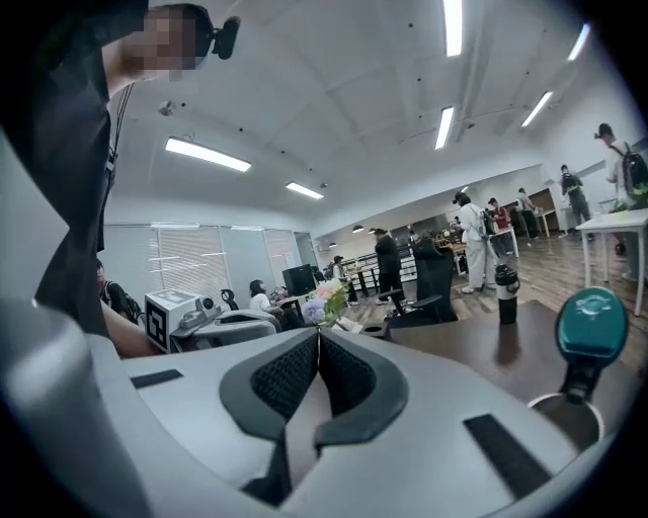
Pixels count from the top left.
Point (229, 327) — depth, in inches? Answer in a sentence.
From the viewpoint of this photo, point (229, 327) is 6.0 inches away.

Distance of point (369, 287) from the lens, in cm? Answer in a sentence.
The distance from the camera to point (369, 287) is 433.1 centimeters.

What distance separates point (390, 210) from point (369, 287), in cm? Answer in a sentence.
The vector from point (390, 210) to point (369, 287) has a length of 232.0 centimeters.

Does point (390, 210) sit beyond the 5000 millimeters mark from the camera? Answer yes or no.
no

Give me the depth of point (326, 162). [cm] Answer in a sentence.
The distance from the camera to point (326, 162) is 382.9 centimeters.

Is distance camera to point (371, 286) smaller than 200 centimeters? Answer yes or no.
no

